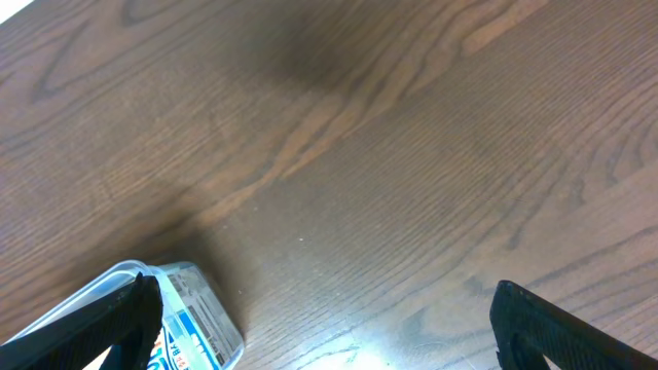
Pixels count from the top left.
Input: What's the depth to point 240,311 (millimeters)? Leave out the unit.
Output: 338
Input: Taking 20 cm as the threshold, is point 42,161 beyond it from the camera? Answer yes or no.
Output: yes
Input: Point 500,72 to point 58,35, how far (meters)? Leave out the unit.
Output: 0.495
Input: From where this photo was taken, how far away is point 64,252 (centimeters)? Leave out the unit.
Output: 36.5
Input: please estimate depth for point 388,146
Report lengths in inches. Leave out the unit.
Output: 13.2
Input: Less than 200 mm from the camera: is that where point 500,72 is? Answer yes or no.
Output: no
